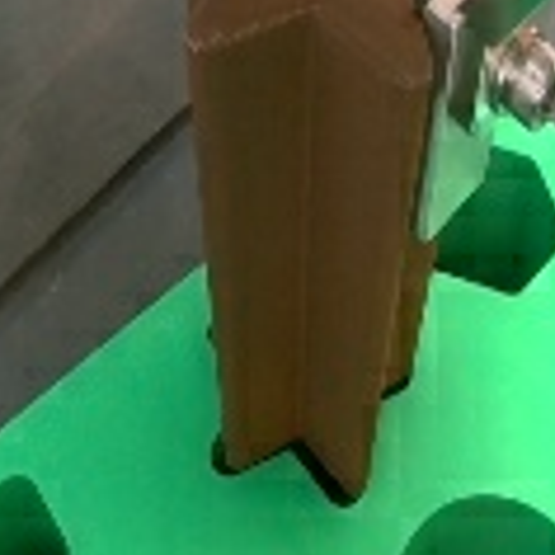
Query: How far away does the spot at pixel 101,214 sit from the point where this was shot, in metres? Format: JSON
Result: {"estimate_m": 0.300}
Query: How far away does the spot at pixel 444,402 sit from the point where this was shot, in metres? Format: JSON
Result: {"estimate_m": 0.195}
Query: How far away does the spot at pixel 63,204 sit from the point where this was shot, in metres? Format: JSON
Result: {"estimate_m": 0.287}
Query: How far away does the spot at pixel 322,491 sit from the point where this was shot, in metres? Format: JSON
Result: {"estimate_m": 0.184}
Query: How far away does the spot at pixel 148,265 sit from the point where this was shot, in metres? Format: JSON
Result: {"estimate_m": 0.286}
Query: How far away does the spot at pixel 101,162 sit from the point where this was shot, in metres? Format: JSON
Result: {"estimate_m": 0.297}
